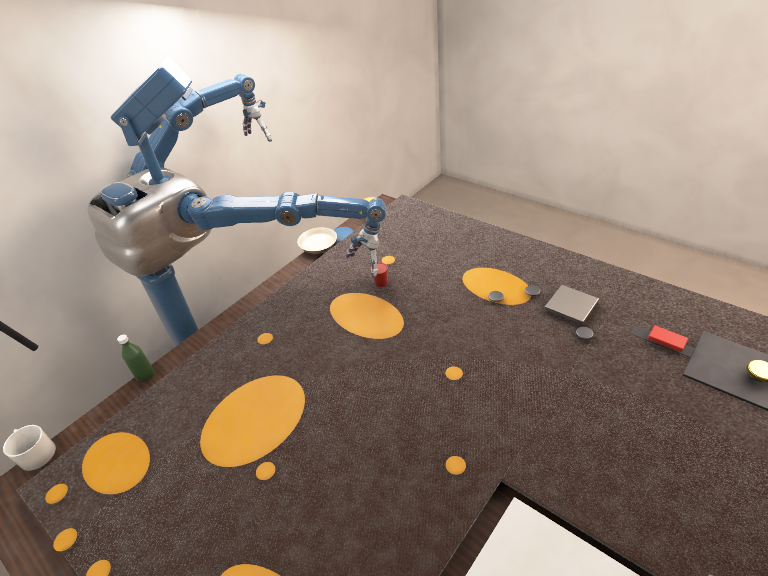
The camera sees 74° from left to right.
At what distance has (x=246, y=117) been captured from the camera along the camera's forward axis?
229.1 cm

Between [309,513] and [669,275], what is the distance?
261.3 cm

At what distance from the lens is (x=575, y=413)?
1.523 meters

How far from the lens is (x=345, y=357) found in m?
1.772

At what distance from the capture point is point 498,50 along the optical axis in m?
3.282

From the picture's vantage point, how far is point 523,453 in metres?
1.444

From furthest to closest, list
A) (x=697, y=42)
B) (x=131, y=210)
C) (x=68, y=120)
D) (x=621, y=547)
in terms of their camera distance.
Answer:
1. (x=697, y=42)
2. (x=68, y=120)
3. (x=131, y=210)
4. (x=621, y=547)

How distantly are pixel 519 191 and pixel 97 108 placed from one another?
278.3 cm

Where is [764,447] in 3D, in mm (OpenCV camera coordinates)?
(1030, 432, 1390)

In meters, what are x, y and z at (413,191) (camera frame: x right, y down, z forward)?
(0.228, -0.744, 3.962)

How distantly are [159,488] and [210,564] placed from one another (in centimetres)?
29.4

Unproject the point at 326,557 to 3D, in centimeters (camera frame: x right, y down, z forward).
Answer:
(-14.4, 67.4, 128.4)

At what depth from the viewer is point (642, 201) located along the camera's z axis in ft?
10.662

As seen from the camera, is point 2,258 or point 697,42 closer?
point 2,258

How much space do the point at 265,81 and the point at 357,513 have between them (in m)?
2.070

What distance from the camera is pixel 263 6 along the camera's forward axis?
2385 millimetres

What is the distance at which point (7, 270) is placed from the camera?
1.945m

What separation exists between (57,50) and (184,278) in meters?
1.117

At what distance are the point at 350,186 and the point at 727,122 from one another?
7.020 feet

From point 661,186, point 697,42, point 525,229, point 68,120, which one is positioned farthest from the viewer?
point 525,229

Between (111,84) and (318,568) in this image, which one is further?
(111,84)

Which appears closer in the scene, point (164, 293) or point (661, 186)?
point (164, 293)

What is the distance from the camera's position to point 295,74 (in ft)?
8.763
